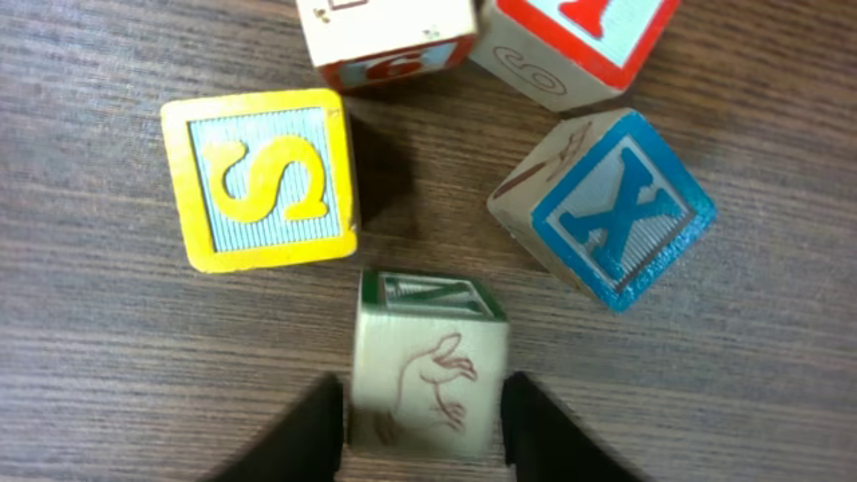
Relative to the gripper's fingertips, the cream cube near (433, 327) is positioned zero centimetres right, two centimetres up and zero centimetres back.
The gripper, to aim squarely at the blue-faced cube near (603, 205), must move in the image up.
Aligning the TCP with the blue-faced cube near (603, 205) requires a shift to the right.
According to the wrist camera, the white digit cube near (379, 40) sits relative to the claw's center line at seven centimetres up.
